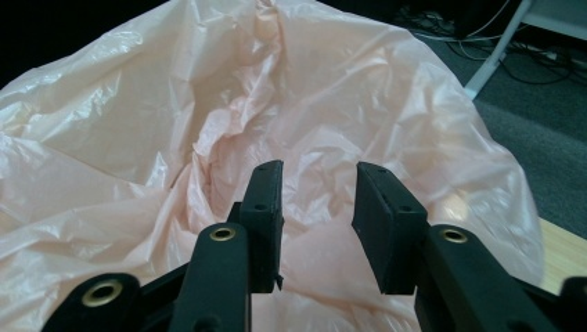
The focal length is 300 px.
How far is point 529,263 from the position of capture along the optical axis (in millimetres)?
114

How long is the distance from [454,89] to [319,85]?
10.0cm

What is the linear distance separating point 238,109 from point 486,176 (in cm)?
18.6

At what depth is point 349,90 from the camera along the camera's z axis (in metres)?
0.216

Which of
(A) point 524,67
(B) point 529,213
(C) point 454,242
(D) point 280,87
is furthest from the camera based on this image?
(A) point 524,67

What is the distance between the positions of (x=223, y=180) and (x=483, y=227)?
0.588 feet

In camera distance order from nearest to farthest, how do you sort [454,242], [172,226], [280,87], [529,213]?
[454,242] < [529,213] < [172,226] < [280,87]

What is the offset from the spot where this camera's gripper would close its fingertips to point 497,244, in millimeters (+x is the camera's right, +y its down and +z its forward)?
(74, 25, 8)

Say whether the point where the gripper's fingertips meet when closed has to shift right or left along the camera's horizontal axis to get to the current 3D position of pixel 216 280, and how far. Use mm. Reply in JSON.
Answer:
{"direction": "left", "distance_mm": 23}

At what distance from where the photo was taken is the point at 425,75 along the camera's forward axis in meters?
0.174

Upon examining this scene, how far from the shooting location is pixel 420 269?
0.075m

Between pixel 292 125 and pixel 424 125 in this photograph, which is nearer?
pixel 424 125

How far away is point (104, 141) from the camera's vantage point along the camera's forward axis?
20.7 centimetres

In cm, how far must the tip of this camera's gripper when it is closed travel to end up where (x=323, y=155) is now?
11.1

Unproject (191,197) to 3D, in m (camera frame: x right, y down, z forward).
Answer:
(-0.066, 0.021, 0.197)

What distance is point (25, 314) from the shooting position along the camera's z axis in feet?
0.393

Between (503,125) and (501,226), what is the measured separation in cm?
146.9

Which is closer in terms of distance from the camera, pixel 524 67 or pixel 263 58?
pixel 263 58

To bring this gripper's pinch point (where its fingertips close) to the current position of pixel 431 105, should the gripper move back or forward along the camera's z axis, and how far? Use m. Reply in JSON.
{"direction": "forward", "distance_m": 0.053}

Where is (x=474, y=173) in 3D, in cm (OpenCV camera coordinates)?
(8.3, 0.4, 13.6)

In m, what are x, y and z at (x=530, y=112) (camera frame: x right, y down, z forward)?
(1.075, -0.240, 1.348)

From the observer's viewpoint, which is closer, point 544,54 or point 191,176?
point 191,176

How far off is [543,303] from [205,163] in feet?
0.638

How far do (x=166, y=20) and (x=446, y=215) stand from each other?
0.713 ft

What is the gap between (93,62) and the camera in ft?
0.658

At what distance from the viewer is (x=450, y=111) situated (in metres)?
0.158

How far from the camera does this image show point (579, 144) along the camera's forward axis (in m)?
1.236
